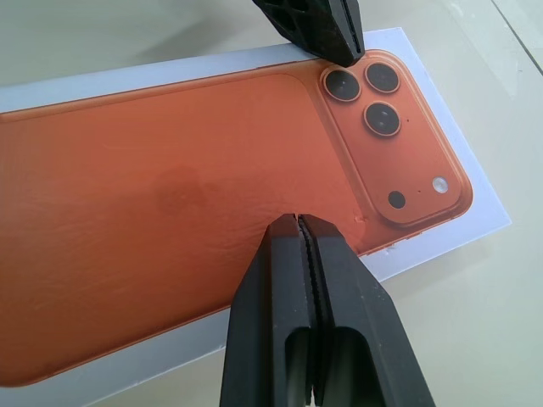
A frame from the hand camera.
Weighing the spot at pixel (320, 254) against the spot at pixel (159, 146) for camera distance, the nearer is the spot at pixel (320, 254).
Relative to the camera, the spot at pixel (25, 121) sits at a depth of 98 millimeters.
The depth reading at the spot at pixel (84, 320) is 84 millimeters.
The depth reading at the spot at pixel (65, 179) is 95 millimeters.
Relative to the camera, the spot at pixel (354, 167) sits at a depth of 117 millimeters.
